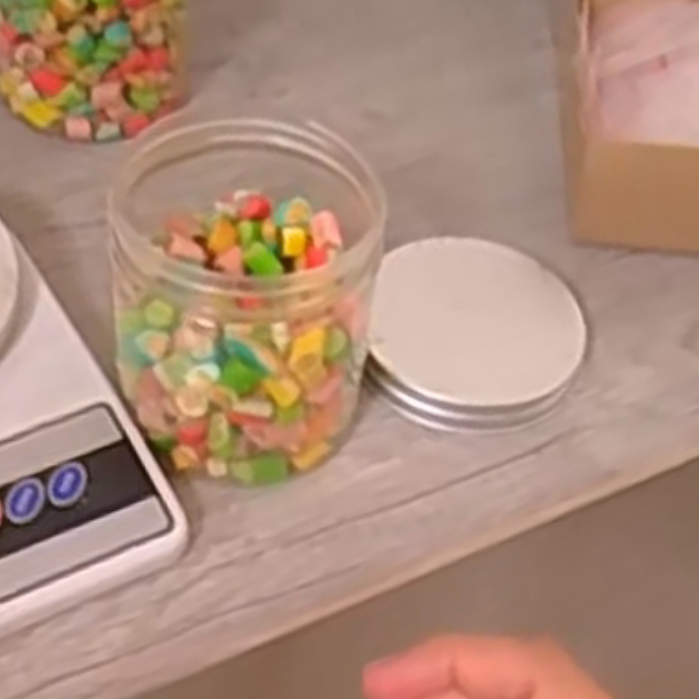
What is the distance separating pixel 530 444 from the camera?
505 millimetres

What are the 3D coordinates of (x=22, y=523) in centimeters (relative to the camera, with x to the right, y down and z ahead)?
(-10.7, 5.7, 43.9)

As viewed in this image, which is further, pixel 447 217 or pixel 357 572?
pixel 447 217

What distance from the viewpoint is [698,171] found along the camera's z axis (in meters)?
0.554

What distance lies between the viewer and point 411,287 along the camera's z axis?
533mm

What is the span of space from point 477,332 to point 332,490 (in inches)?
3.46

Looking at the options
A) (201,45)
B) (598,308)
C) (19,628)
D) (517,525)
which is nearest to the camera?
(19,628)

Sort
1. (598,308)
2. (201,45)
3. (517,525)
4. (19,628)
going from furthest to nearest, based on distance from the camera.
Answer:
(201,45), (598,308), (517,525), (19,628)

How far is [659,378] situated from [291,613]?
178mm

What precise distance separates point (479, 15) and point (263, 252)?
0.907 feet

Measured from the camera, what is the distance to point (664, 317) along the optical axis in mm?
560

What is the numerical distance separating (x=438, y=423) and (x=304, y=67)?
22.3 centimetres

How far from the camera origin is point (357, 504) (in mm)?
476

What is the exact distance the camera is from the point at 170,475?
465 millimetres

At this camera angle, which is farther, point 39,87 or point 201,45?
point 201,45

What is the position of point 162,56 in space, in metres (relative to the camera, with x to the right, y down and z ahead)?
(-0.081, -0.127, 0.591)

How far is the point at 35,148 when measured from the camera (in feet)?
1.949

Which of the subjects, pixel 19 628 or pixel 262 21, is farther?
pixel 262 21

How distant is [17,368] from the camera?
18.68 inches

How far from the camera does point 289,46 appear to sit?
665 millimetres

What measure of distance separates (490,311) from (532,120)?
0.472ft

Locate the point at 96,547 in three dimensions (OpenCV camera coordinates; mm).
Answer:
(-83, 65, 443)

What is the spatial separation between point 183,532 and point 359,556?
0.061m
